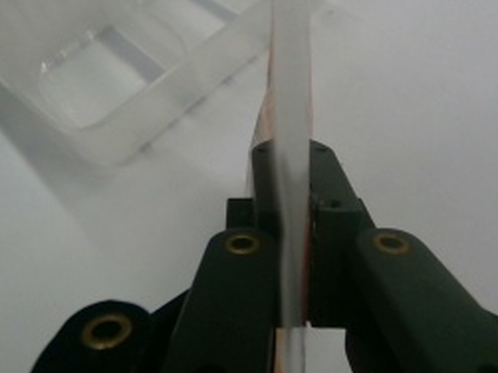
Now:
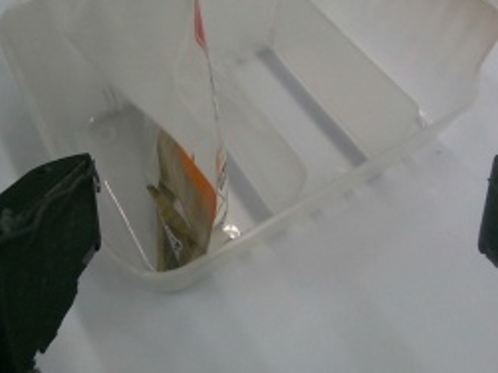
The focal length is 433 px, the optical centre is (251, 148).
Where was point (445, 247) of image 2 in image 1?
[341, 77]
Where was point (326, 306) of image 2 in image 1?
[246, 142]
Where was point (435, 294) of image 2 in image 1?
[335, 112]
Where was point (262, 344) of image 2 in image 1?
[199, 179]
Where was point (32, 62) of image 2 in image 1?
out of view
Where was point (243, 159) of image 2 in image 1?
[167, 62]
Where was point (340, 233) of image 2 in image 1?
[251, 90]
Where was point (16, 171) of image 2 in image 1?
out of view
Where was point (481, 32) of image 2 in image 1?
out of view
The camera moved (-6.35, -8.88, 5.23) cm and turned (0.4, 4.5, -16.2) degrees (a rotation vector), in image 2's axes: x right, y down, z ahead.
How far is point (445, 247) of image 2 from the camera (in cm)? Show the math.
Same point in image 1: (341, 77)
Lens distortion: small
Without the rotation = (341, 77) rotated by (-0.4, -4.5, 16.2) degrees = (322, 104)
Parallax in y = 104 - 247 = -143 px
Pixels from centre = 104 - 148 = -44 px
Depth = (focal length · move down - pixels from centre · move ahead) / parallax = (433 · (-8.88) - (-44) · 5.23) / (-143) = (-3845.04 - (-230.12)) / (-143) = -3614.92 / (-143) = 25.3 cm
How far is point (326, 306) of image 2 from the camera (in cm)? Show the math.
Same point in image 1: (246, 142)
Lens distortion: small
Without the rotation = (246, 142) rotated by (-0.4, -4.5, 16.2) degrees = (214, 139)
Parallax in y = 139 - 306 = -167 px
Pixels from centre = 139 - 148 = -9 px
Depth = (focal length · move down - pixels from centre · move ahead) / parallax = (433 · (-8.88) - (-9) · 5.23) / (-167) = (-3845.04 - (-47.07)) / (-167) = -3797.97 / (-167) = 22.7 cm
